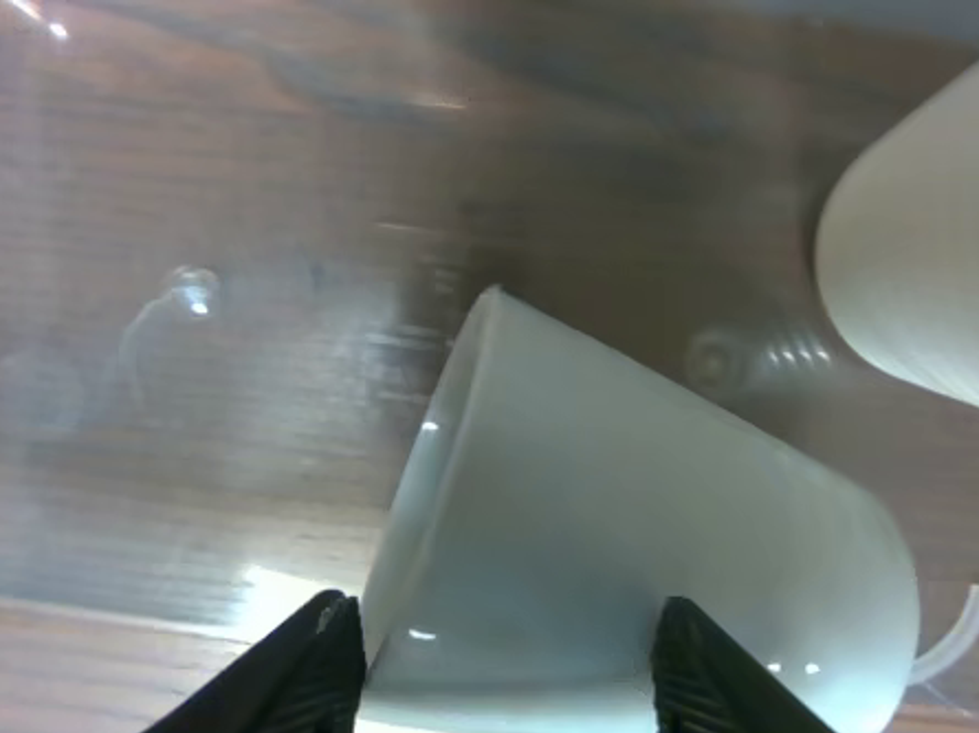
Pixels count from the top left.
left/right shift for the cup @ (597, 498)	Right by 1.5 cm.
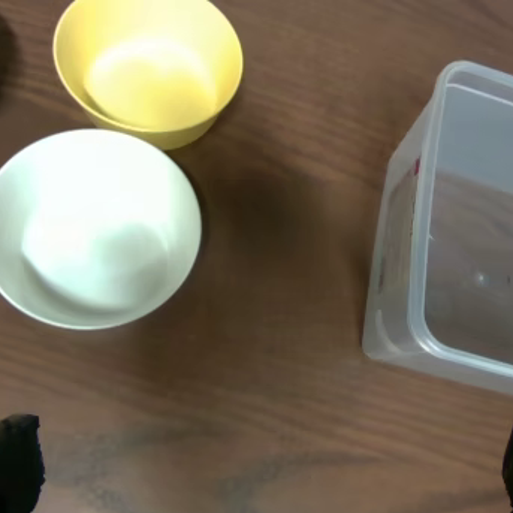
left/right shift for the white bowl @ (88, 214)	Left by 11.4 cm.
